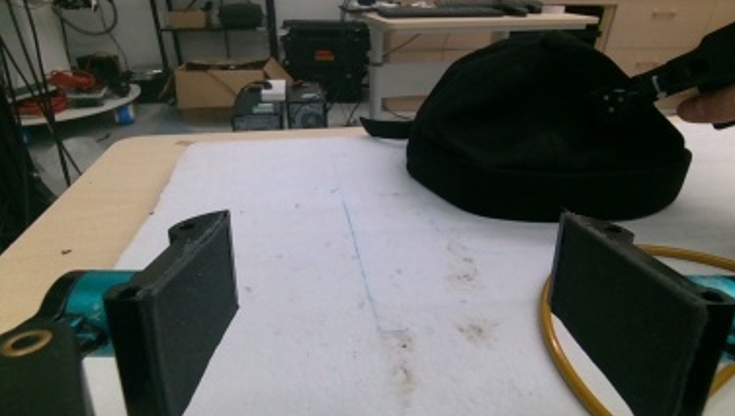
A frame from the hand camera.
<question>please estimate depth for the cap at <546, 129>
Reply in plain English.</question>
<answer>It's about 28.7 cm away.</answer>
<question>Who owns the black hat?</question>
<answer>The photo can't tell me that.</answer>
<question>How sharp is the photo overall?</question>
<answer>It is somewhat soft and grainy, with fine details hard to make out.</answer>
<question>How far off is pixel <591, 30> from whoever took this picture? Reply in plain English.</question>
<answer>Roughly 270.2 cm.</answer>
<question>distance from camera to pixel <667, 30>? Reply in plain English.</question>
<answer>That's 270.2 cm.</answer>
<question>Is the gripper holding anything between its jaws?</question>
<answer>No, the jaws are open with nothing between them.</answer>
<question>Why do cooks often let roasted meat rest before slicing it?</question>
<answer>Resting helps the meat keep more of its juices when it is cut.</answer>
<question>What's the camera's distance to pixel <346, 116>? Reply in plain English.</question>
<answer>Maybe 268.2 cm.</answer>
